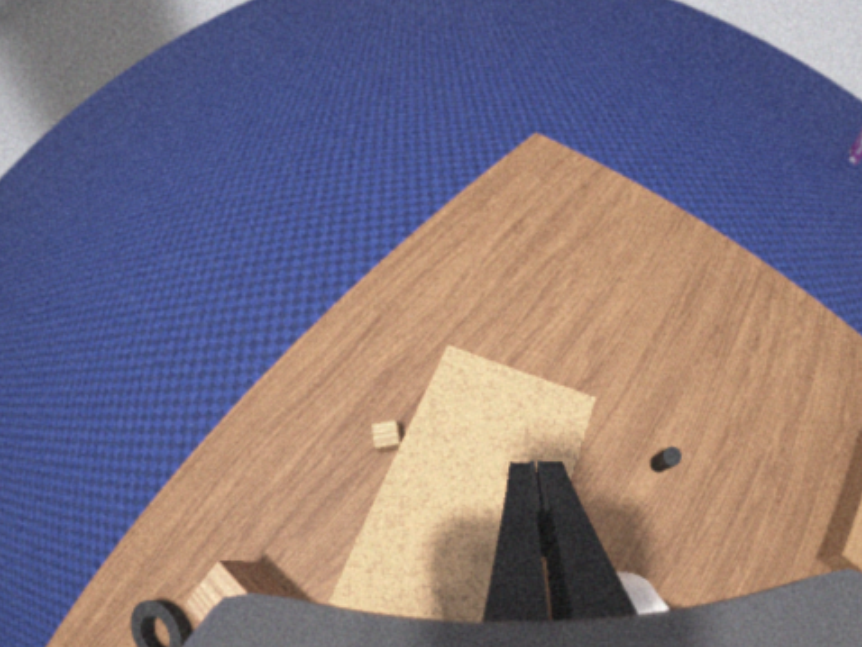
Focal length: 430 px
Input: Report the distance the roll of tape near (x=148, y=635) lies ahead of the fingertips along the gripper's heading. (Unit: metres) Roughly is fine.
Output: 0.03
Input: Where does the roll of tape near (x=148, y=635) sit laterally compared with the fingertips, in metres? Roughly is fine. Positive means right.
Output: -0.29
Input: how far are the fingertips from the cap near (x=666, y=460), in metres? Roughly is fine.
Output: 0.20
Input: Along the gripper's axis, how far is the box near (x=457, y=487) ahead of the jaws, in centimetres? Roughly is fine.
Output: 7
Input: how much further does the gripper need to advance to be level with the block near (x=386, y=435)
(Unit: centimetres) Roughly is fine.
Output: 16
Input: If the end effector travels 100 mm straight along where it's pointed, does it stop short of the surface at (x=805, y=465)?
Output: Yes
